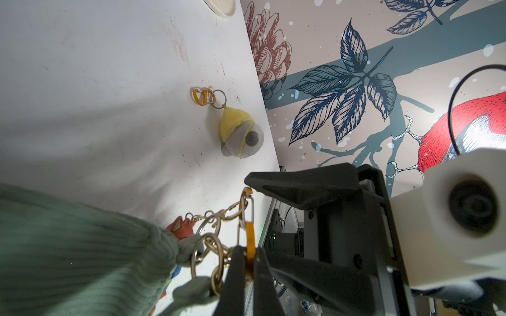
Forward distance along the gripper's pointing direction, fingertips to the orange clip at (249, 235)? 10 millimeters.
